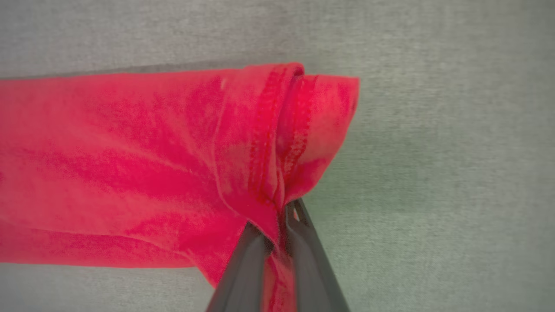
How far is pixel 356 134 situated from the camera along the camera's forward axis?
0.127 metres

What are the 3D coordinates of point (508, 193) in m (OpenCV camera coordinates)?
(0.145, 0.014, 0.128)

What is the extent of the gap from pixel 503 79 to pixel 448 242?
0.336ft

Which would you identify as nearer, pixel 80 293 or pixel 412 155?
pixel 412 155

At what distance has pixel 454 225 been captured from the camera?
5.28 inches

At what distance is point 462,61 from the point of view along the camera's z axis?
0.381 ft

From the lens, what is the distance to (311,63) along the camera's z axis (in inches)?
4.80

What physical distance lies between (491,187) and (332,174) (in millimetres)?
100

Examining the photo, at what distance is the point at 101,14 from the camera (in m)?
0.128

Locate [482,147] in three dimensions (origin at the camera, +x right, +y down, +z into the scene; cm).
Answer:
(12.2, -1.5, 12.3)

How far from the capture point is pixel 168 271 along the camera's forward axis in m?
0.158

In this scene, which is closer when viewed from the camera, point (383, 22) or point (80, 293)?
point (383, 22)

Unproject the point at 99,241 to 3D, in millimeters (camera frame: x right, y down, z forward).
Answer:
(-127, 50, 149)

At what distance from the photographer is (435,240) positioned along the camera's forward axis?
0.449 feet

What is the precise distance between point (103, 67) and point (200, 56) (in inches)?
2.60

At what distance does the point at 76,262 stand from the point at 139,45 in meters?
0.165

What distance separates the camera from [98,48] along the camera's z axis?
131 millimetres

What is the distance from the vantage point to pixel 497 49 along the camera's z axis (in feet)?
0.374

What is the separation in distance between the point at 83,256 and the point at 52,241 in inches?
1.04

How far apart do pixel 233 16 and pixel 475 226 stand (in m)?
0.197
